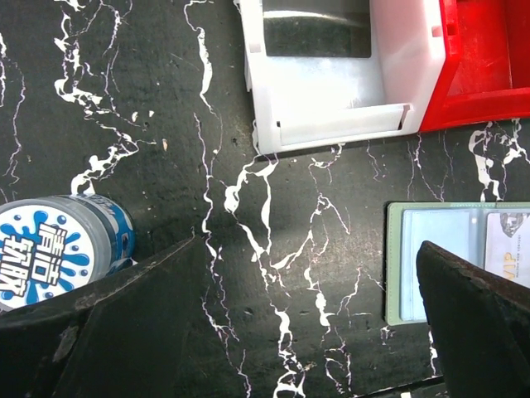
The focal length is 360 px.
<question>you're the gripper. is the round blue-and-white tin at pixel (x=50, y=242) less than 7 cm from your fingertips? (Y/N)</question>
<answer>N</answer>
<question>Quick sanity check: is the pale VIP card at pixel (x=514, y=228) closer than 20 cm to the end effector tips? (Y/N)</question>
<answer>N</answer>
